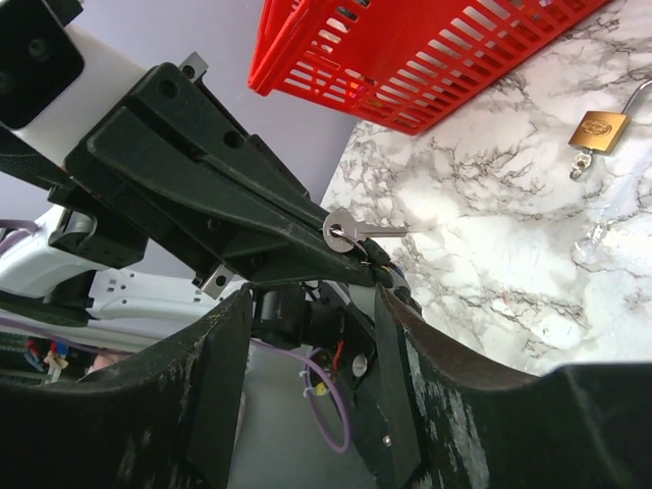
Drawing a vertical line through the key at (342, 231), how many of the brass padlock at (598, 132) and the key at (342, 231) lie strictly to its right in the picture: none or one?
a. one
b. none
a
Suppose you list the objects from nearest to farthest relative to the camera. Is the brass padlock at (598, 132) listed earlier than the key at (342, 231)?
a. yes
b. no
b
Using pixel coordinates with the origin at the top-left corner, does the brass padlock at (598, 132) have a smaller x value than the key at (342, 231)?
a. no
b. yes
a
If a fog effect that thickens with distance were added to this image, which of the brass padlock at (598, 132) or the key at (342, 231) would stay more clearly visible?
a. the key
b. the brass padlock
a
